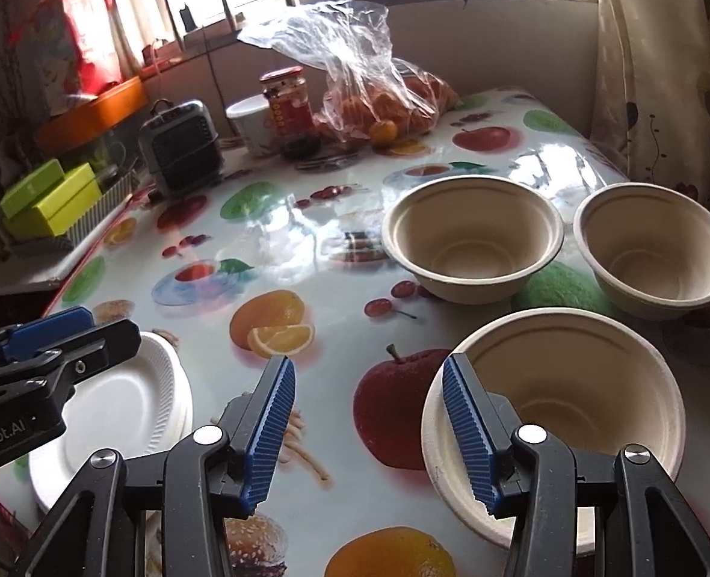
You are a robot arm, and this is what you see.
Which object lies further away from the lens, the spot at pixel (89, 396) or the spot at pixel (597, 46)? spot at pixel (597, 46)
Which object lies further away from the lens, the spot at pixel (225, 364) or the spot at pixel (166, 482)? spot at pixel (225, 364)
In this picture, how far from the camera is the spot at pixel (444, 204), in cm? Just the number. 29.5
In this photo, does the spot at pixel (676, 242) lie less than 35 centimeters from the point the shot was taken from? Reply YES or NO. YES
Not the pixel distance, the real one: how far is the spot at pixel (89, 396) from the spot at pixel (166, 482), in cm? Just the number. 28.8
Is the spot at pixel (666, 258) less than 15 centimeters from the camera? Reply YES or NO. NO
